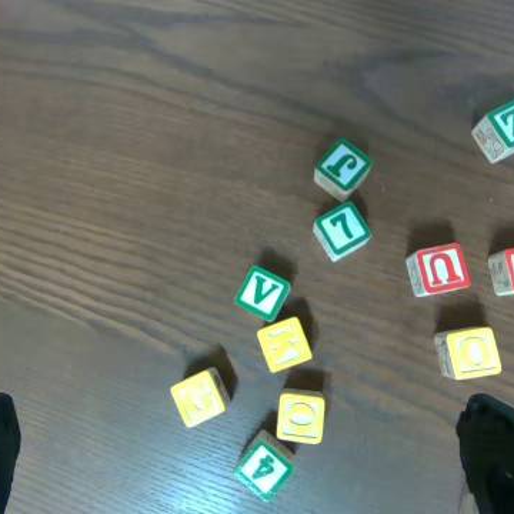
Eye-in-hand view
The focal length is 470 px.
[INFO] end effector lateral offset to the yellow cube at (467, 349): right: 15.2 centimeters
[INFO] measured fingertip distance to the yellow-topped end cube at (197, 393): 23.2 centimeters
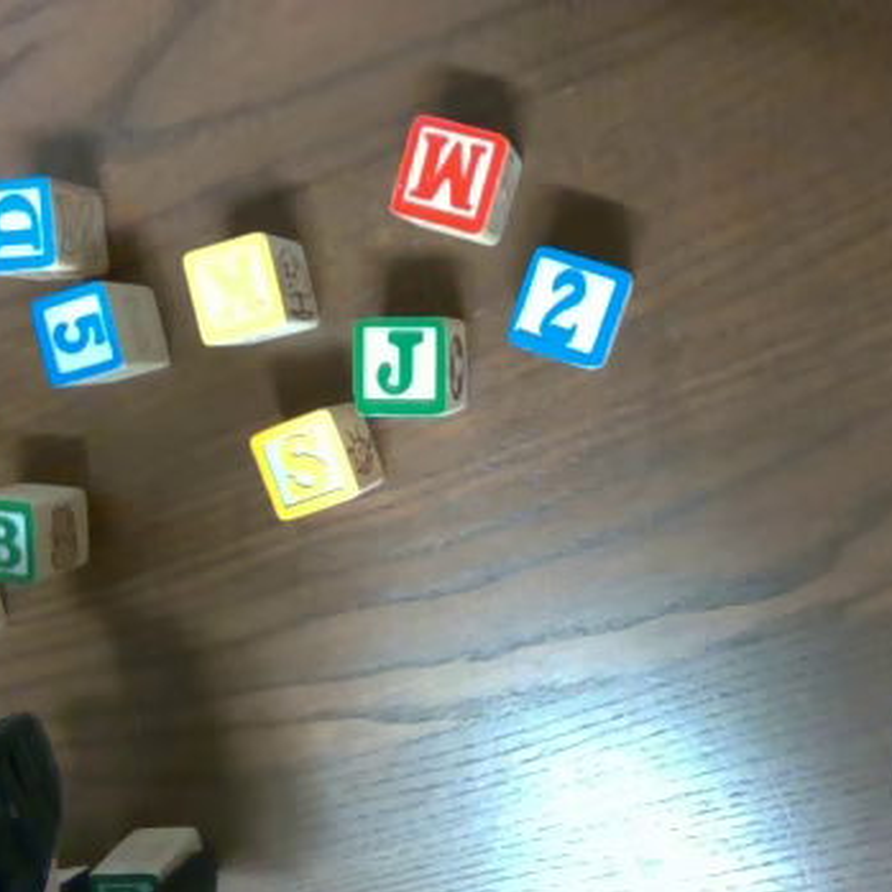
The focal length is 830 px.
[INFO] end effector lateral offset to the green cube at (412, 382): left: 1.3 centimeters
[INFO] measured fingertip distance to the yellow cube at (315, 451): 18.0 centimeters
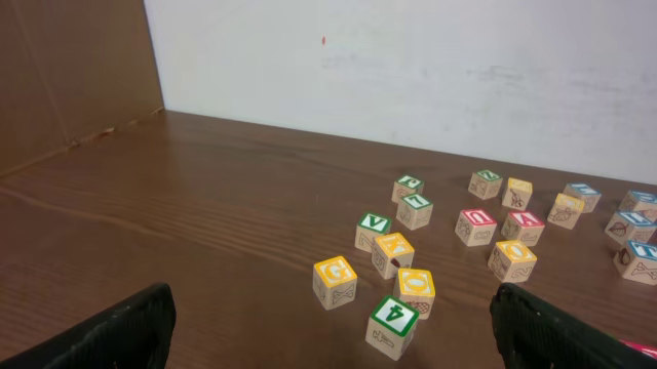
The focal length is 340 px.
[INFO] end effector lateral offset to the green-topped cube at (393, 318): right: 4.9 centimeters
